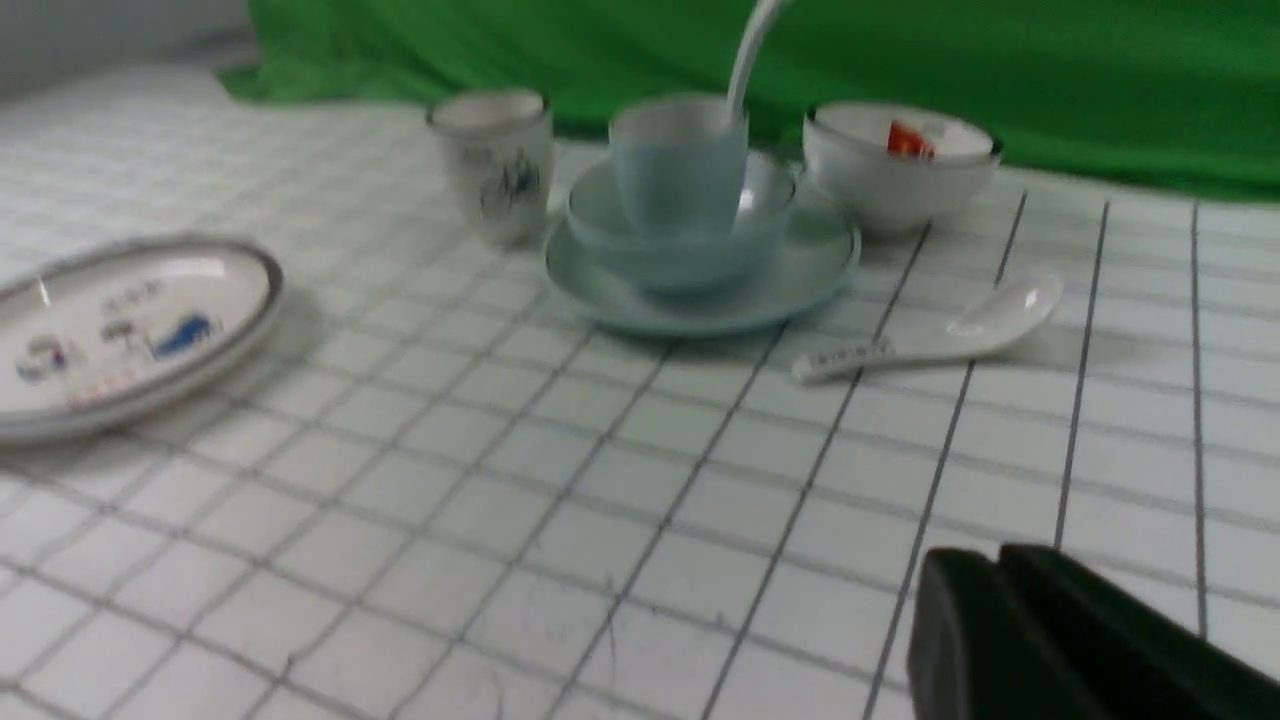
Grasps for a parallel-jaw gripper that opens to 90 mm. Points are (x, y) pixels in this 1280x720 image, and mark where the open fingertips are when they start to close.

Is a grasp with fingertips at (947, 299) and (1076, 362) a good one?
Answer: Yes

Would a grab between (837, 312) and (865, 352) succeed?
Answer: No

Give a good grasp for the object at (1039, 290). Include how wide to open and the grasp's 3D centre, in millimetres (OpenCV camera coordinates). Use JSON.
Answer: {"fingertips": [[970, 290], [1048, 373]], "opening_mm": 80, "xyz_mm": [173, -24, 452]}

